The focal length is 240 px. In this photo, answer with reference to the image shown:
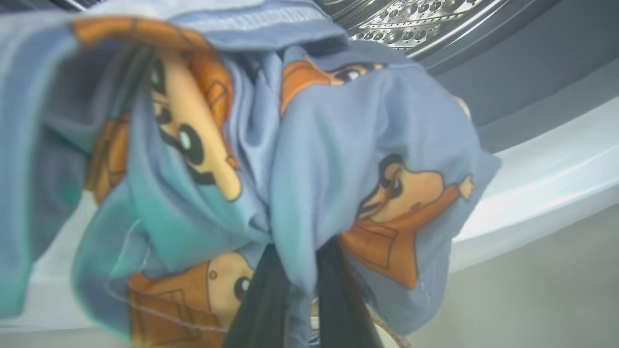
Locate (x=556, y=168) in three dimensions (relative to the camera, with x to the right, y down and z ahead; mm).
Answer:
(141, 1, 130)

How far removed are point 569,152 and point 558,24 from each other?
0.229 ft

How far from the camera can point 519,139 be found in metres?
0.106

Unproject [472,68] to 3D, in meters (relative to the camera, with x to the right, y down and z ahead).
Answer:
(0.080, -0.048, 0.114)

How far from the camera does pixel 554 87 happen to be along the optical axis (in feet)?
0.296

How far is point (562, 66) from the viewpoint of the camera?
0.294 ft

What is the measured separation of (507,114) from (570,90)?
0.022 m

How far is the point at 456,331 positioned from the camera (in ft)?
1.230

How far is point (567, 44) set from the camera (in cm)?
8.9

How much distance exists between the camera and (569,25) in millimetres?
89

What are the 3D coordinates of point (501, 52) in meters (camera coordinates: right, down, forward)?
(0.089, -0.053, 0.107)

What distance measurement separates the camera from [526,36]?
10.1 centimetres

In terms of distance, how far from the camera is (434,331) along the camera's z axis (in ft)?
1.215

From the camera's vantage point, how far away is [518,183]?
0.140 metres

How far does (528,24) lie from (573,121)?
48 millimetres

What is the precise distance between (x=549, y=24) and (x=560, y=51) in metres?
0.014
